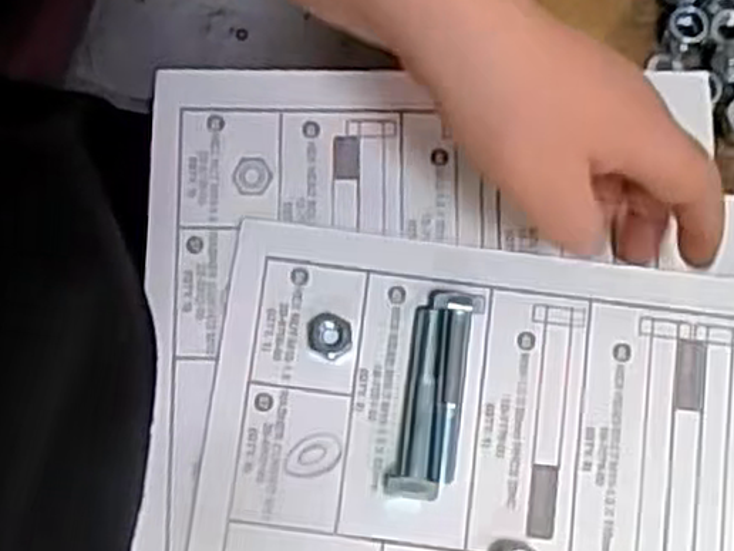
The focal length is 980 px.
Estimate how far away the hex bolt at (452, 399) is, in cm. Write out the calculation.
Opposite edges: (450, 291), (450, 481)
True span ≈ 7.1 cm
Span in the image = 481 - 291 = 190 px
Distance = focal length * true span / span in the image = 980 * 7.1 / 190 = 36.6 cm
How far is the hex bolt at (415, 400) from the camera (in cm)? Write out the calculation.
Opposite edges: (418, 306), (416, 496)
True span ≈ 7.0 cm
Span in the image = sqrt((418 - 416)^2 + (496 - 306)^2) = 190 px
Distance = focal length * true span / span in the image = 980 * 7.0 / 190 = 36.1 cm
